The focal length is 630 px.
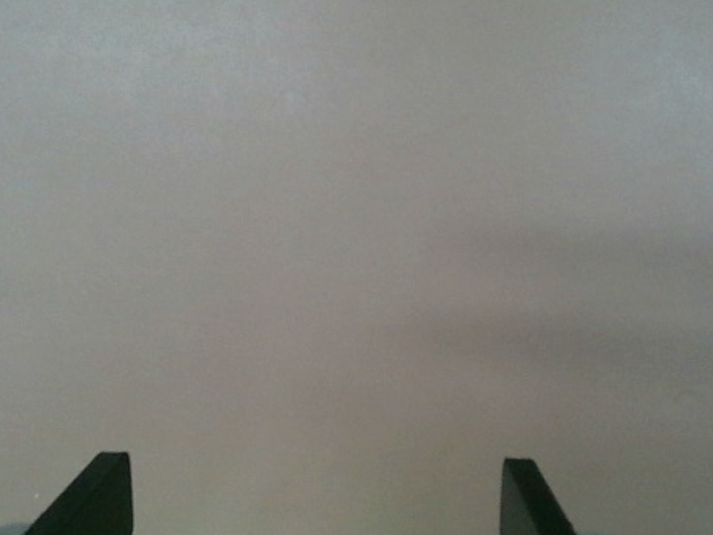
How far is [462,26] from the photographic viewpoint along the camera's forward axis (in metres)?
0.542

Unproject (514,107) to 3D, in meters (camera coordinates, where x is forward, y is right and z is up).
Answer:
(0.557, 0.140, 0.142)

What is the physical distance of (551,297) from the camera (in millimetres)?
595

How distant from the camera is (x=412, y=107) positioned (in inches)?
22.05

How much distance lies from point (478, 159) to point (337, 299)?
18.5 cm

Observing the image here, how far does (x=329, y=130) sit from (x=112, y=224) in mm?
226

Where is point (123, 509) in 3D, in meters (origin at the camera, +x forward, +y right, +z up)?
(0.150, -0.056, -0.058)

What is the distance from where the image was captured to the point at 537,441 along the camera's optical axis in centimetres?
62.8

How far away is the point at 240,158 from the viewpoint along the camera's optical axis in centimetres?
57.6

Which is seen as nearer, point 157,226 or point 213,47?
point 213,47

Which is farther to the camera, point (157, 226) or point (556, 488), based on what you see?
point (556, 488)

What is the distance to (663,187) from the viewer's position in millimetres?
567

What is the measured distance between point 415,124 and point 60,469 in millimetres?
507

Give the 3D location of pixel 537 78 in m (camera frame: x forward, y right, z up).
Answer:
(0.550, 0.159, 0.167)

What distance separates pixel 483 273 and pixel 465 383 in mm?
112

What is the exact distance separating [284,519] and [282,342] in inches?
7.72

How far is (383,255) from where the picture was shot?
1.941 feet

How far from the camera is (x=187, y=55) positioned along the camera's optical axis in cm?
55.7

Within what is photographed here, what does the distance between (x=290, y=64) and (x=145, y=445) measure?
1.336 feet

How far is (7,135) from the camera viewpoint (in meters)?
0.580

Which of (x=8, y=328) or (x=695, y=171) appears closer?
(x=695, y=171)
